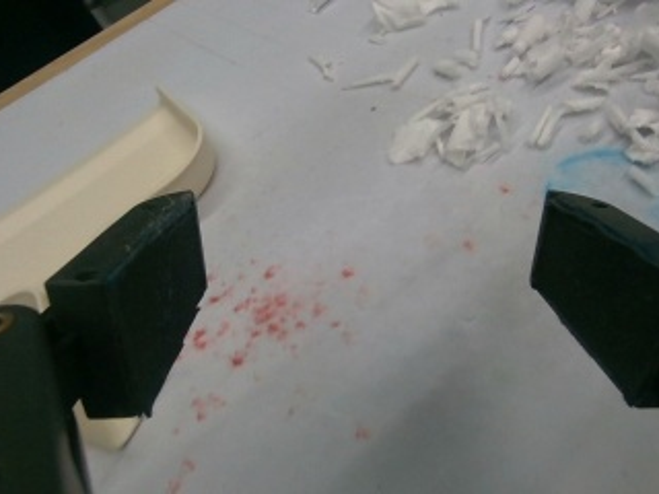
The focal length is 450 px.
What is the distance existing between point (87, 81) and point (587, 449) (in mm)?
384

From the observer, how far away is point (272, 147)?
0.228 meters

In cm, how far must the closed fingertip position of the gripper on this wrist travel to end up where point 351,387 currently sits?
6.1

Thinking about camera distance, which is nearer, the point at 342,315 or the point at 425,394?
the point at 425,394

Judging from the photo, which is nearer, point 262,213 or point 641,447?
point 641,447

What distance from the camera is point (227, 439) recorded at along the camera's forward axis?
5.68 inches

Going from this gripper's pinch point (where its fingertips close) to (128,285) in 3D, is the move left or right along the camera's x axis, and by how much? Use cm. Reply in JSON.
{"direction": "left", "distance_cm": 4.1}

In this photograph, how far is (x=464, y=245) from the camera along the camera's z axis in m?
0.160

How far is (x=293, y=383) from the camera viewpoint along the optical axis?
0.149 m

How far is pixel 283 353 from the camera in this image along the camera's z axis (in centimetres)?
15.7

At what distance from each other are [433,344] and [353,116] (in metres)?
0.128

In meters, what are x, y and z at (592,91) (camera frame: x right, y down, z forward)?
(0.112, -0.066, 0.185)

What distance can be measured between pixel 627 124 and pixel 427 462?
0.144m

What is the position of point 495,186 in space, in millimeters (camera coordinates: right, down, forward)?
(65, -24, 172)

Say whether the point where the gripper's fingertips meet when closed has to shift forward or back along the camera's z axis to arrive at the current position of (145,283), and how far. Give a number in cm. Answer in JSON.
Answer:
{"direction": "back", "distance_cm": 2.8}

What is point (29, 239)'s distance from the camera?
24.0cm

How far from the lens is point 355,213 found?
0.185 m

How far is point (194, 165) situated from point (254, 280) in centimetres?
6.9

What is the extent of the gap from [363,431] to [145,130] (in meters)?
0.218

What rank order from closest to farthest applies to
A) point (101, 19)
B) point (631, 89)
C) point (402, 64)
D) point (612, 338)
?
point (612, 338) < point (631, 89) < point (402, 64) < point (101, 19)

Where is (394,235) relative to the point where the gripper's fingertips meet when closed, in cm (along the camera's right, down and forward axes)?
(1.6, 0.0, 6.5)

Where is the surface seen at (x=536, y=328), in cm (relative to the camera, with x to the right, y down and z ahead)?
(6.4, 2.5, 13.6)

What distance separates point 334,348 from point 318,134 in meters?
0.115

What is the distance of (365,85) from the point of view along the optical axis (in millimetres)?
236

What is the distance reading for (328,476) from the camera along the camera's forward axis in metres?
0.129

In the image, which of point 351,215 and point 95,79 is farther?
point 95,79

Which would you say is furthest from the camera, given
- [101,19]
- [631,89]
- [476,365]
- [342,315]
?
[101,19]
